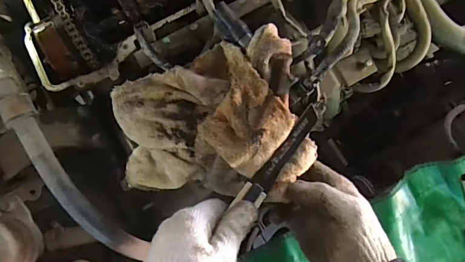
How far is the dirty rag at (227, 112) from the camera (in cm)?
41.1
